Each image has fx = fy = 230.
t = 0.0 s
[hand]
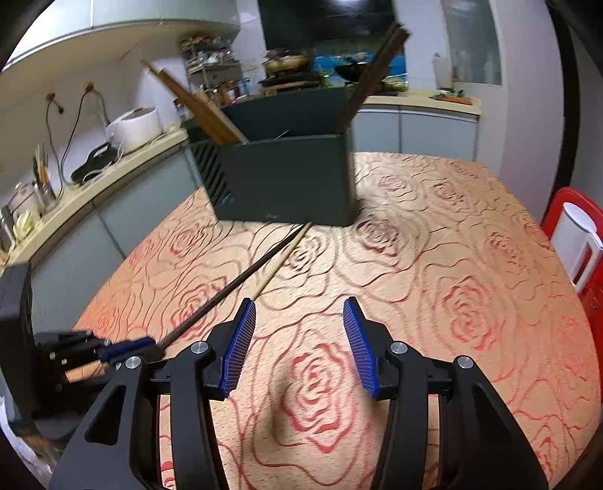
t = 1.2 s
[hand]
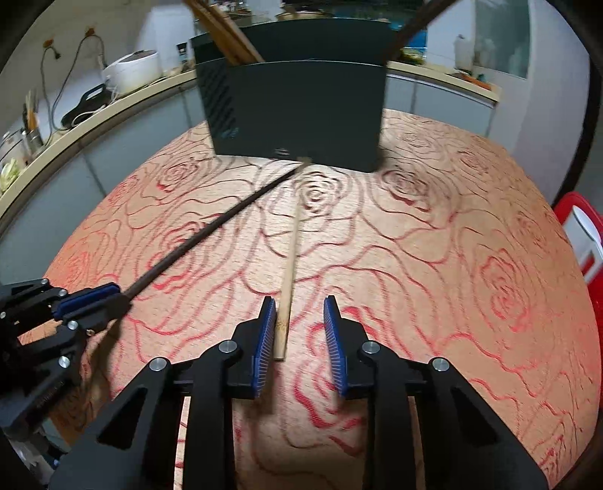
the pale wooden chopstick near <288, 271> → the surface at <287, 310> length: 3 centimetres
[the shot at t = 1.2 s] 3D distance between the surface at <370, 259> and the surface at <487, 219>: 15 centimetres
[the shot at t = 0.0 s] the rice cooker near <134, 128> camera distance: 78 centimetres
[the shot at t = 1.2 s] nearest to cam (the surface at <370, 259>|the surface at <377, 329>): The surface at <377, 329>
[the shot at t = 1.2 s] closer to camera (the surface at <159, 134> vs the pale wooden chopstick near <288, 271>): The pale wooden chopstick near <288, 271>
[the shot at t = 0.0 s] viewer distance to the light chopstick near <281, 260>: 25 centimetres
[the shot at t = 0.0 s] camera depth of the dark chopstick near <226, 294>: 22 centimetres
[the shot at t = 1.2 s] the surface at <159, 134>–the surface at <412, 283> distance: 85 centimetres
